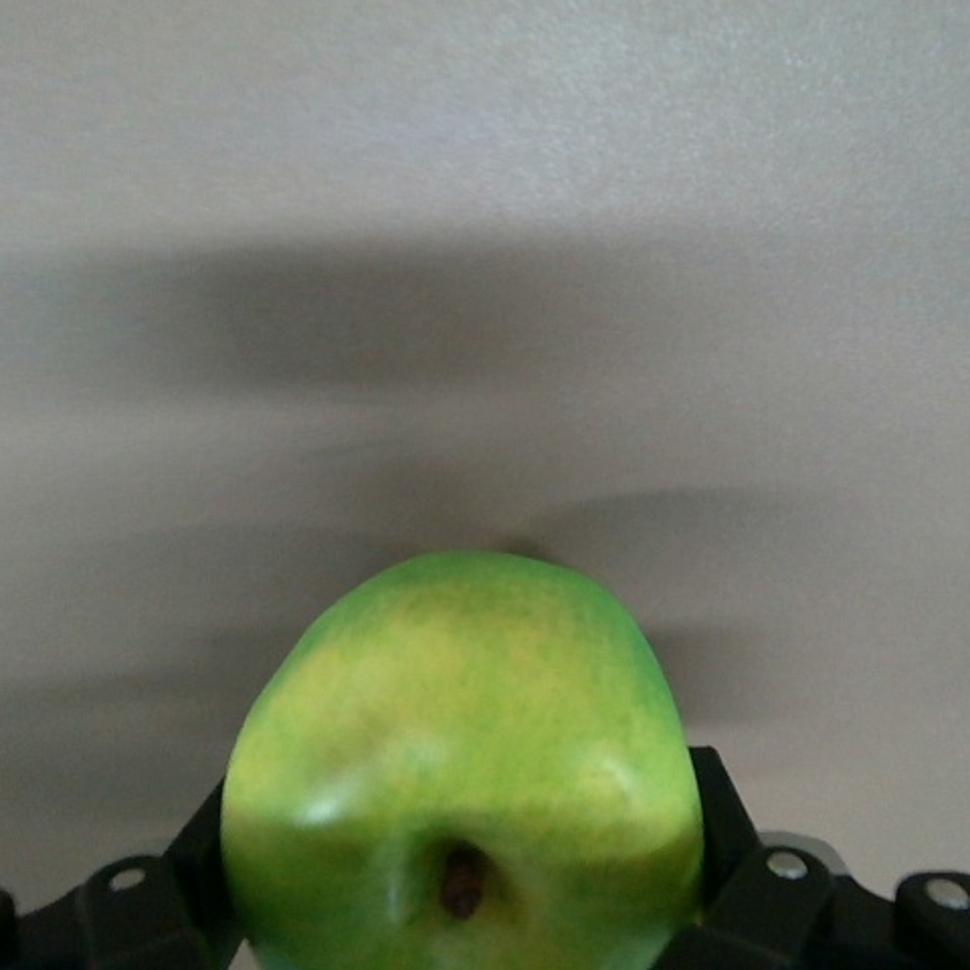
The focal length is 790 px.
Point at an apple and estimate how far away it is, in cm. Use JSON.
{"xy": [461, 789], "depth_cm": 11.2}
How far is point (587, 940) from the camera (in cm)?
11.5
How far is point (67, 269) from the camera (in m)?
0.158
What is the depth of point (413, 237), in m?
0.157
